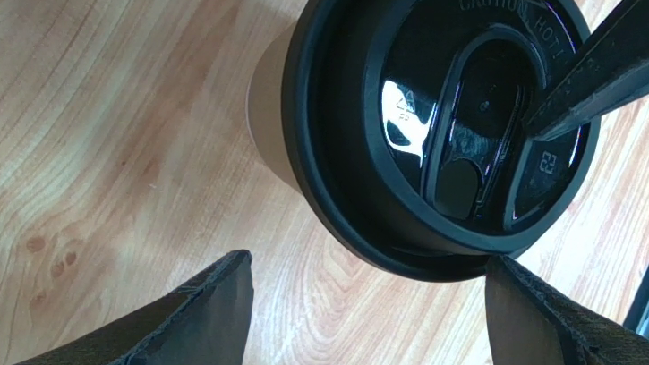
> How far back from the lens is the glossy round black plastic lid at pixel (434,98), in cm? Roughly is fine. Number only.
12
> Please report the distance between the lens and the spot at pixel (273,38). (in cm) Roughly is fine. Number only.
22
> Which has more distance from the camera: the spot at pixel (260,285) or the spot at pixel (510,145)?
spot at pixel (260,285)
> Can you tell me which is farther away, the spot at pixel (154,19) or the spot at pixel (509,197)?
spot at pixel (154,19)
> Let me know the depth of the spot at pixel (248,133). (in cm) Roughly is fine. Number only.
22
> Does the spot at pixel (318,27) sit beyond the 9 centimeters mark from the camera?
yes
